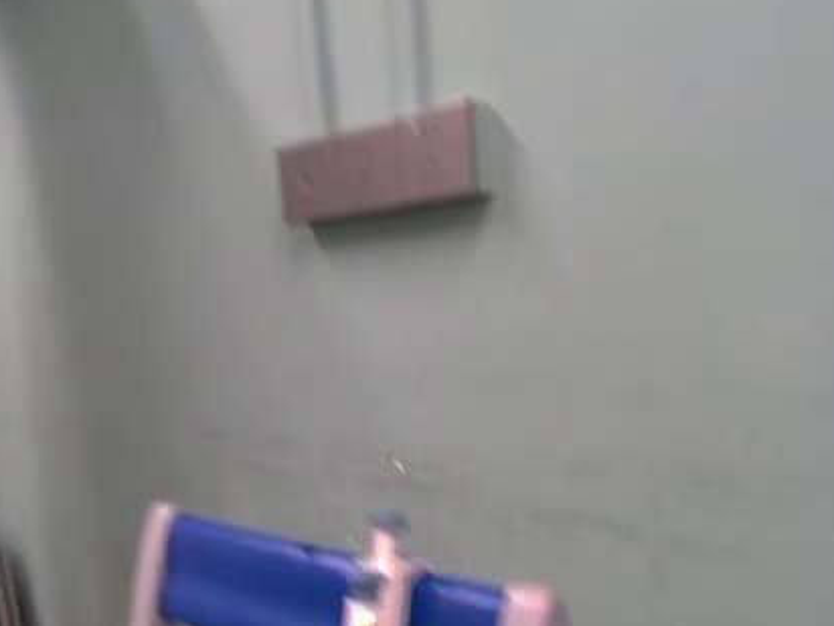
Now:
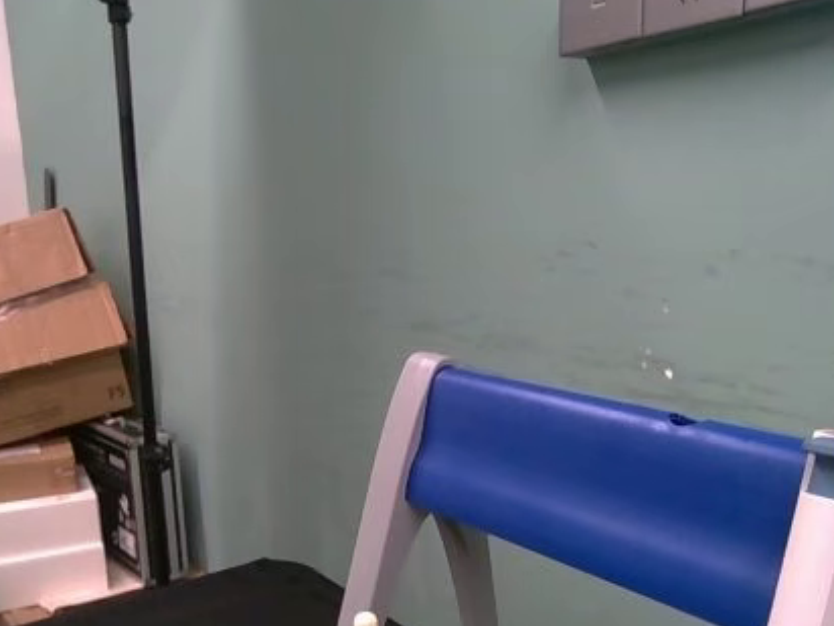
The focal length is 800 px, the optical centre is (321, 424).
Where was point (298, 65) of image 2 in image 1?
[84, 212]
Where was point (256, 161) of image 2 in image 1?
[54, 291]
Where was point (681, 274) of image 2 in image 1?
[395, 389]
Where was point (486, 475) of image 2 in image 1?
[208, 593]
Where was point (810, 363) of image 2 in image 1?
[488, 453]
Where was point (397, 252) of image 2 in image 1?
[184, 372]
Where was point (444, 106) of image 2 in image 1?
[207, 253]
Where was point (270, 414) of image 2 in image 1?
[91, 518]
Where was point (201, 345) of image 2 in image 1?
[20, 457]
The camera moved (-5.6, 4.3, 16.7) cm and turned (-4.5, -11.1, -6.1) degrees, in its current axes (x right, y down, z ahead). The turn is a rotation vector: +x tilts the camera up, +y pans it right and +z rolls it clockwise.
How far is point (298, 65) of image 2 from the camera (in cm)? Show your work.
In image 1: (84, 212)
Lens distortion: small
With the camera's turn undone = (84, 212) rotated by (4.5, 11.1, 6.1) degrees = (268, 136)
Parallax in y = 136 − 65 = 71 px
Pixels from centre = 136 − 424 = -288 px
Depth = (focal length × move down − pixels from centre × move ahead) / parallax = (800 × 4.3 − (-288) × 16.7) / 71 = (3440 − (-4809.6)) / 71 = 8249.6 / 71 = 116.2 cm
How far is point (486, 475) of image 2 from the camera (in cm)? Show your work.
In image 1: (208, 593)
Lens distortion: small
With the camera's turn undone = (208, 593) rotated by (4.5, 11.1, 6.1) degrees = (350, 522)
Parallax in x = 350 − 486 = -136 px
Pixels from centre = 350 − 321 = 29 px
Depth = (focal length × move right − pixels from centre × move ahead) / parallax = (800 × (-5.6) − 29 × 16.7) / (-136) = (-4480 − 484.3) / (-136) = -4964.3 / (-136) = 36.5 cm
